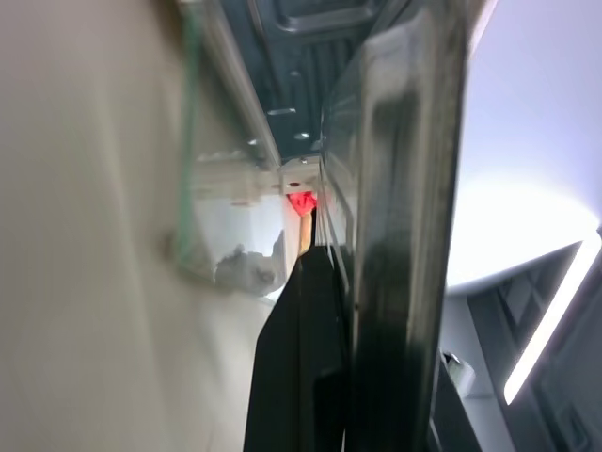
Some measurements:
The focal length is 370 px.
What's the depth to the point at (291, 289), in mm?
About 72 millimeters from the camera.
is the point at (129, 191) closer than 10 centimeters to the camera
No.
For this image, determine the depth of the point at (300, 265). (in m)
Somewhere near 0.077 meters.
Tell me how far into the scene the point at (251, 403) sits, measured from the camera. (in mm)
Looks like 58 millimeters.
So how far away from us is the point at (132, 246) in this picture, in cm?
The point at (132, 246) sits about 15.4 centimeters away.
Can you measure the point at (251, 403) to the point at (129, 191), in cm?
The distance is about 12.4 centimeters.
